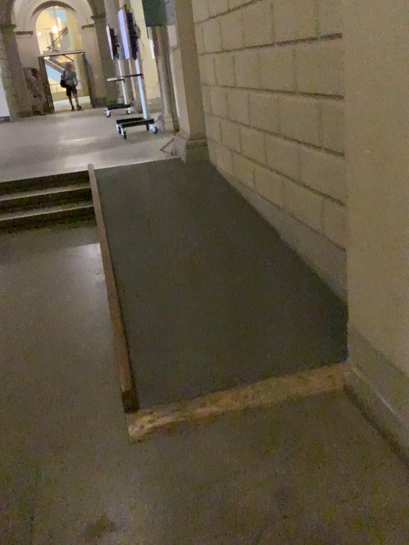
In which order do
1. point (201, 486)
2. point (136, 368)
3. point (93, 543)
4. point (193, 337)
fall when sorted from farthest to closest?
1. point (193, 337)
2. point (136, 368)
3. point (201, 486)
4. point (93, 543)

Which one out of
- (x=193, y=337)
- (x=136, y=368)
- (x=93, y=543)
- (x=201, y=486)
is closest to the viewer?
(x=93, y=543)

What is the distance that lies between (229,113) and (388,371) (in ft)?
10.5

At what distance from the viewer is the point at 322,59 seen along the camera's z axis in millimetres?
2693

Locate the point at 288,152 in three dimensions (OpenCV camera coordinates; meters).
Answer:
(0.54, -0.77, 3.47)

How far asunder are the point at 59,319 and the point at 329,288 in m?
1.66

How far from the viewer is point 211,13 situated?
4.71m

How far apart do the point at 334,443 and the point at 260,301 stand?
1163mm

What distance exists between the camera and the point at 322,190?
10.1ft

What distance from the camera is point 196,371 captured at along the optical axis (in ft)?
8.60

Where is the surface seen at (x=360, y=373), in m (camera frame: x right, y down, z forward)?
(0.63, 0.41, 2.21)

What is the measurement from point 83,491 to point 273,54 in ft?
8.84

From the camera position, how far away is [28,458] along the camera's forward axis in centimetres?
221

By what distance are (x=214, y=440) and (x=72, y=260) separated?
2617 mm

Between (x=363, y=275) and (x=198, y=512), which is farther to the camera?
(x=363, y=275)

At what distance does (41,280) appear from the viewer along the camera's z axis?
4069 mm

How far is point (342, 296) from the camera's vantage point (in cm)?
299

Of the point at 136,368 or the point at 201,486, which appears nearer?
the point at 201,486

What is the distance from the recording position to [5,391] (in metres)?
2.71

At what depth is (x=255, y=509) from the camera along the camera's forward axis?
6.01ft

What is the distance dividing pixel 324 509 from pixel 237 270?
74.1 inches

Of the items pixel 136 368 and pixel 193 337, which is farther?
pixel 193 337

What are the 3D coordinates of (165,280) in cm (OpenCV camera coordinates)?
(-25, 5, 344)
